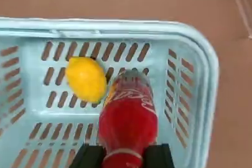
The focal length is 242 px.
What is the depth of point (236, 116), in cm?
50.0
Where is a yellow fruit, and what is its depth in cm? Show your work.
Position in the image: (86, 79)
Opposite edges: (84, 101), (87, 57)
Size in pixels = √((87 − 84)² + (101 − 57)²) = 44 px
Physical size ≈ 7.5 cm
Depth = focal length × physical size ÷ size in pixels = 242 × 7.5 ÷ 44 = 41.2 cm
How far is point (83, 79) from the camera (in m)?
0.396
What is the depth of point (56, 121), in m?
0.462
